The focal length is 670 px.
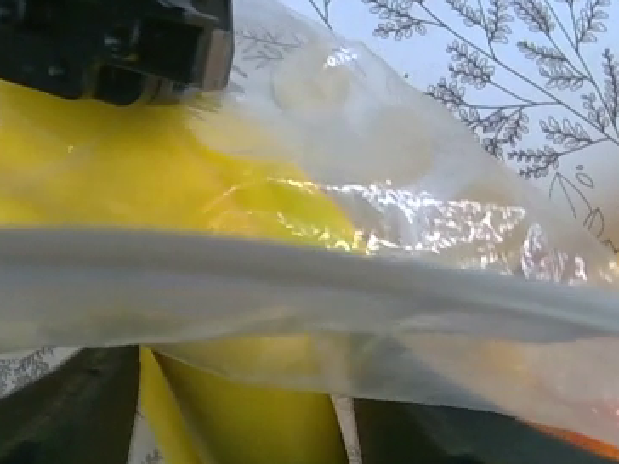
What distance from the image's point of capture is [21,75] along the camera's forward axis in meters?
0.105

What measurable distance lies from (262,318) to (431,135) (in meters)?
0.120

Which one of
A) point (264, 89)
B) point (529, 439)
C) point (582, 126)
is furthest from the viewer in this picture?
point (582, 126)

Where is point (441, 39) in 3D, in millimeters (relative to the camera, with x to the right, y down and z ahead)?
(45, -67, 238)

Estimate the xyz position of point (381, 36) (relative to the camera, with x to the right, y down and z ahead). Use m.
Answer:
(0.025, -0.068, 0.236)

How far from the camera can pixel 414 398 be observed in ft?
0.323

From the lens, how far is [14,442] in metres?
0.076

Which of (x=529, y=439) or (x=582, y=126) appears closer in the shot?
(x=529, y=439)

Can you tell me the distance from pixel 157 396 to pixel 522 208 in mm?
138

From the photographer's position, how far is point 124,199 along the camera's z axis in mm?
139

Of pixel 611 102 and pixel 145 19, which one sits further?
pixel 611 102

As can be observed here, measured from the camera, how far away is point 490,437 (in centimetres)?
8.4

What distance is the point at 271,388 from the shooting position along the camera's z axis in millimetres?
128

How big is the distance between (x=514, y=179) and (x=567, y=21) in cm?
6.4

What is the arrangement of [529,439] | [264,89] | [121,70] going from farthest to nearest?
1. [264,89]
2. [121,70]
3. [529,439]

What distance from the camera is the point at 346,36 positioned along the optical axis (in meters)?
0.234

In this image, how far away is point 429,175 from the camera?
0.218 metres

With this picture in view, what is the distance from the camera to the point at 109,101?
11.4cm

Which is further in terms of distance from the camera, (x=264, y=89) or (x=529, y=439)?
(x=264, y=89)

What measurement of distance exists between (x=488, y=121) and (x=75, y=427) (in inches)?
7.22

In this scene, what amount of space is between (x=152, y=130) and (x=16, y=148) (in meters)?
0.032

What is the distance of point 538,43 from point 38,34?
0.189 metres

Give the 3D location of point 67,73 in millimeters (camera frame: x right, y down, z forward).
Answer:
(-38, -25, 102)
